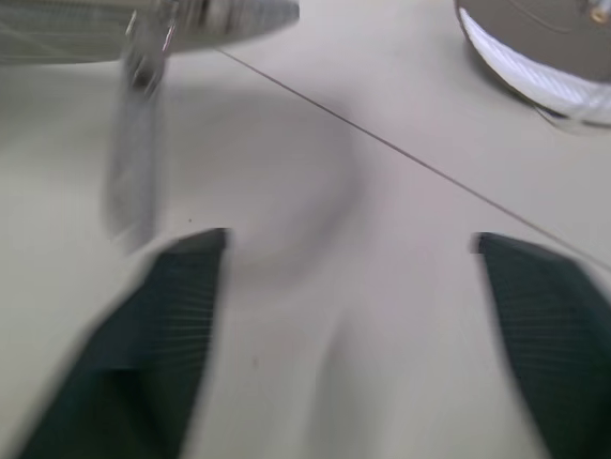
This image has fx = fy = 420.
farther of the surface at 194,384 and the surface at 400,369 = The surface at 400,369.
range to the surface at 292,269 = 16.8 cm.
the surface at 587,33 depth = 25.4 cm.
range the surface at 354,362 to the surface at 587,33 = 25.4 cm.
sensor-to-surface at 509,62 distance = 26.9 cm.
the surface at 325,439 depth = 12.9 cm.
